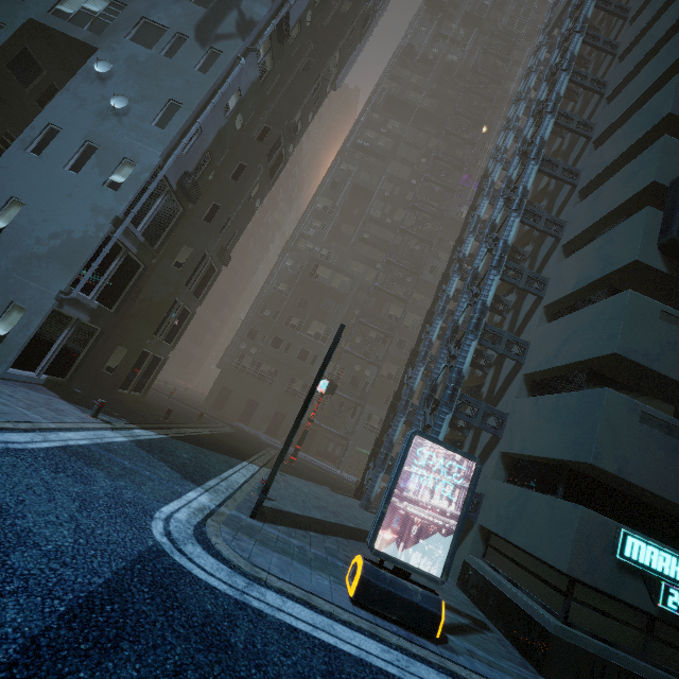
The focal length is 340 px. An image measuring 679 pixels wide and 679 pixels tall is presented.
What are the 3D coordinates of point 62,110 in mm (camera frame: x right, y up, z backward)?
(-9991, 8234, -12227)

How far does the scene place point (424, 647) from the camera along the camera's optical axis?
5.88m

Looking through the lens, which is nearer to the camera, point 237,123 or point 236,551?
point 236,551

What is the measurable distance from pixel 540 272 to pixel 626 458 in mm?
9242

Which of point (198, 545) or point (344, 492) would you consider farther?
point (344, 492)

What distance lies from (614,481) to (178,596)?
33.2 feet

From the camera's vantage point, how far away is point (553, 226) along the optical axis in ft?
52.2

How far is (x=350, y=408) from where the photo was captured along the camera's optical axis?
112 feet

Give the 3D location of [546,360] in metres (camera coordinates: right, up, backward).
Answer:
(7.14, -0.71, -11.69)

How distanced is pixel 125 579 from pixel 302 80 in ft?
83.9

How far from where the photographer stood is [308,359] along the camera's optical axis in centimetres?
3444

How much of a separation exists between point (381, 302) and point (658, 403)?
2919 cm

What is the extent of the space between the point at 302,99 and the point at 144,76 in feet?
36.1

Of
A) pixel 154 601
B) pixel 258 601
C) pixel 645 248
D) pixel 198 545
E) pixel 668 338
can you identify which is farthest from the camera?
pixel 645 248

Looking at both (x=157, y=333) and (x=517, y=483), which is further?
(x=157, y=333)

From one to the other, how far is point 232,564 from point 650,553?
9.07 m

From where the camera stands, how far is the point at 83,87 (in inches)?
494

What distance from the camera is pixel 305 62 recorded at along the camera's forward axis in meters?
21.6

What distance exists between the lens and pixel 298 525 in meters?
9.38

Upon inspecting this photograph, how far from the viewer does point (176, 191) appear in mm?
13680

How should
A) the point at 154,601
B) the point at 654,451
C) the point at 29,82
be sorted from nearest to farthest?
1. the point at 154,601
2. the point at 654,451
3. the point at 29,82

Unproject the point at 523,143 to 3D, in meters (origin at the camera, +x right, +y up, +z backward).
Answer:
(10.22, 10.86, -18.84)

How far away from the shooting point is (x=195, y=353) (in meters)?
62.6
